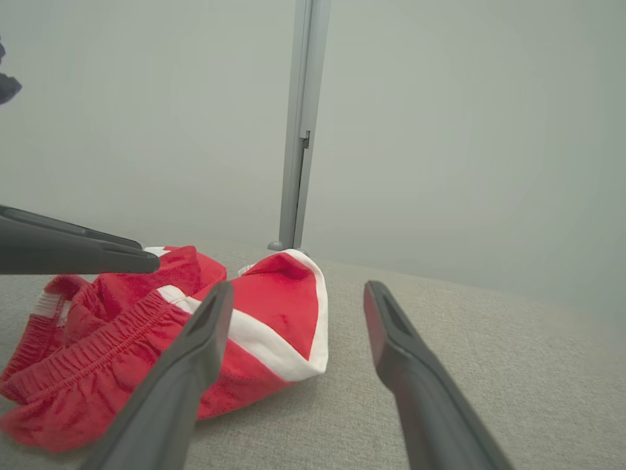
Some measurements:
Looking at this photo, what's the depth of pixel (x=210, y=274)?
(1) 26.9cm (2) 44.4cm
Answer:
(1) 26.9cm
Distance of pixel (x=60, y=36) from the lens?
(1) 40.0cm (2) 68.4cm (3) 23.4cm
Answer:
(2) 68.4cm
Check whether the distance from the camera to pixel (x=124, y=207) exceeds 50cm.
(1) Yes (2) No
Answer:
(1) Yes
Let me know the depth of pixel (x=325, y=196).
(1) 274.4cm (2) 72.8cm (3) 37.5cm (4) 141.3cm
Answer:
(2) 72.8cm
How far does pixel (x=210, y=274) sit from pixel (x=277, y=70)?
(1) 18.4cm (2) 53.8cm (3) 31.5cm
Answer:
(2) 53.8cm
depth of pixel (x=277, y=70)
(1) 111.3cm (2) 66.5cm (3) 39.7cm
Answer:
(2) 66.5cm
